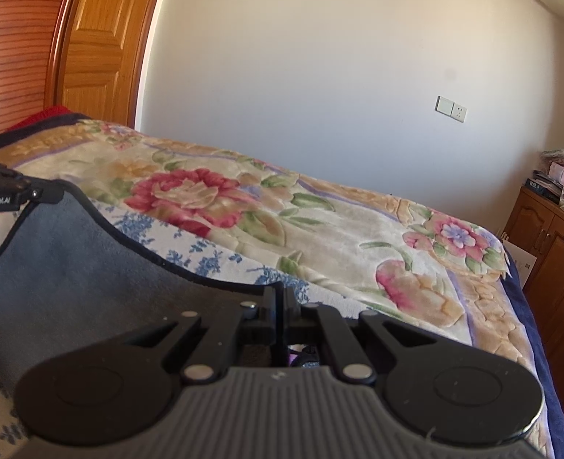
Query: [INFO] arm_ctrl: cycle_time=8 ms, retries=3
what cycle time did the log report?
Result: The log reported a cycle time of 8 ms.
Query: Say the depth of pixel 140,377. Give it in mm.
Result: ~49 mm
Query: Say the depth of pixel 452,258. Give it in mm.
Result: ~488 mm
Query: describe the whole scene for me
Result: It's an indoor room with a large floral-print cover spread out in front of a pale, bare wall with a switch plate on it. There's a wooden door at the upper left and a wooden cabinet with things stacked on top at the right. Dark gripper parts fill much of the bottom of the frame.
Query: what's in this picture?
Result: A wrist-camera view of a bed or similar surface covered in floral fabric, with a dark gripper in the foreground and a plain wall behind.
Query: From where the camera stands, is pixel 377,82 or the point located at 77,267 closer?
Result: the point located at 77,267
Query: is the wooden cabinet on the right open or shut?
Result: The cabinet doors look shut.
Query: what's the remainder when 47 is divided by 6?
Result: The remainder is 5.
